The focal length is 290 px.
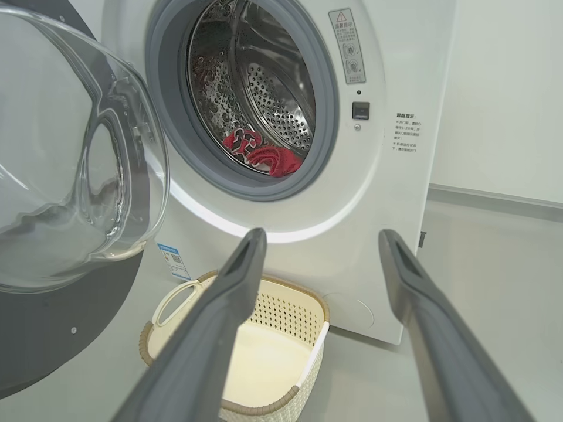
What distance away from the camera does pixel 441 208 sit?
0.919m

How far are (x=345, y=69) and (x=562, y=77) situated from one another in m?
0.679

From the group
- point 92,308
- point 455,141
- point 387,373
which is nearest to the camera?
point 92,308

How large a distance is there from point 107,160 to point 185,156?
22.8 cm

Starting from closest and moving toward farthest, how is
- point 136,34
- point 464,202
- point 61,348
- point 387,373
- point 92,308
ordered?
1. point 61,348
2. point 92,308
3. point 136,34
4. point 387,373
5. point 464,202

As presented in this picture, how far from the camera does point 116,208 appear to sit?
0.295 meters

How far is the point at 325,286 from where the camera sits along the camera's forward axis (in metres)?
0.513

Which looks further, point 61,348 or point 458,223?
point 458,223

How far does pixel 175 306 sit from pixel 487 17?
3.032 feet

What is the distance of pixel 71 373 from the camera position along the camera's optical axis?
0.579m

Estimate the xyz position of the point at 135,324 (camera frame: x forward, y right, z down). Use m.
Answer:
(0.665, -0.318, 0.250)

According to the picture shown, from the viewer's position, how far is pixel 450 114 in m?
0.775

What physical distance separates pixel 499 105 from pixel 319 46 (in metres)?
0.663

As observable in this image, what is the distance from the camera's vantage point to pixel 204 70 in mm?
596

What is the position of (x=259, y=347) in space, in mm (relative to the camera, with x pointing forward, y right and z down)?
(577, -42, 268)

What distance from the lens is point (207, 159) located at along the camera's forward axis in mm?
526

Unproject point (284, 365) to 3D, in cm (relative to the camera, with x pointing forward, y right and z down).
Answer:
(53.8, 0.7, 28.6)

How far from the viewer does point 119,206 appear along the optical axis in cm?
30.0

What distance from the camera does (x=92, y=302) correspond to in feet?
1.136

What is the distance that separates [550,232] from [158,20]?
106.8cm

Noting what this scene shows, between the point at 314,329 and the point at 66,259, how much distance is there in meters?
0.407

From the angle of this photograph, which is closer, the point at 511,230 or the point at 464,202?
the point at 511,230
